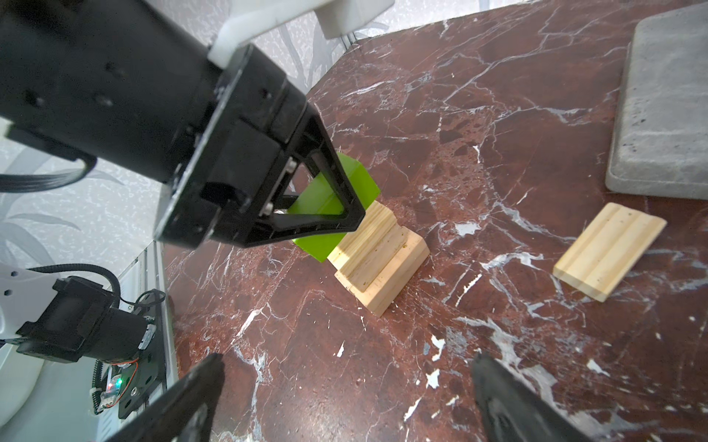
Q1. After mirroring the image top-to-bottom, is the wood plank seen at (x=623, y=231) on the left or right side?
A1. Right.

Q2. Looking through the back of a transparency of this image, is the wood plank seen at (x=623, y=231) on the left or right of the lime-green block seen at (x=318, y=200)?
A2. Left.

